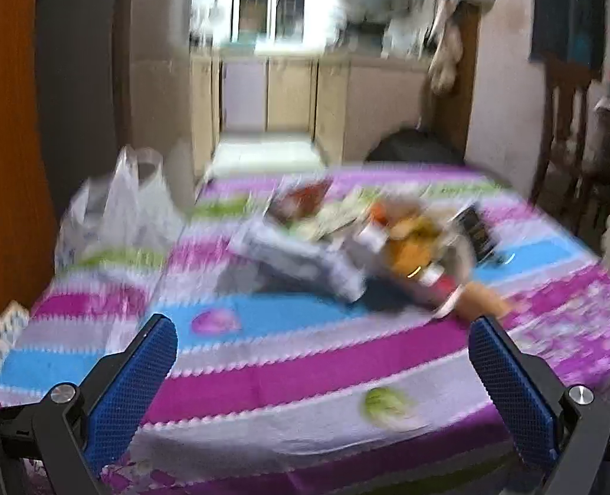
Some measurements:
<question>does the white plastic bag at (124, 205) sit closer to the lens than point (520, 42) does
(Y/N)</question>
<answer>Y</answer>
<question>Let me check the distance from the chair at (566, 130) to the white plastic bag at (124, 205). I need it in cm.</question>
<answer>about 211.1 centimeters</answer>
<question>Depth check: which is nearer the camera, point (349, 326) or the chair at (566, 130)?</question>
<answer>point (349, 326)</answer>
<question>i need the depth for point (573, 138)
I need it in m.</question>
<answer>about 1.603 meters</answer>
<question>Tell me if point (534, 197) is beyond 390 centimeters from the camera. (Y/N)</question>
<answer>N</answer>
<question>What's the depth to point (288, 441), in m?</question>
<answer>about 0.209 meters</answer>
